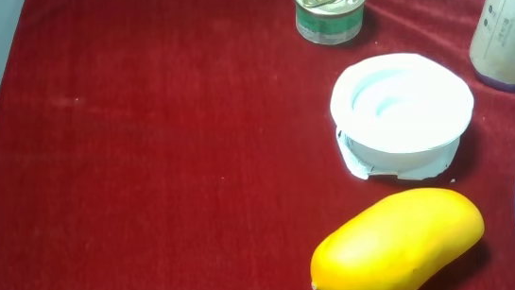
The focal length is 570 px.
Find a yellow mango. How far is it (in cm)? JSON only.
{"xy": [397, 246], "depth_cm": 34.2}
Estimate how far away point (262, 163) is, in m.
0.44
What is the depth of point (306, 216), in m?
0.42
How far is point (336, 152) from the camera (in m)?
0.45
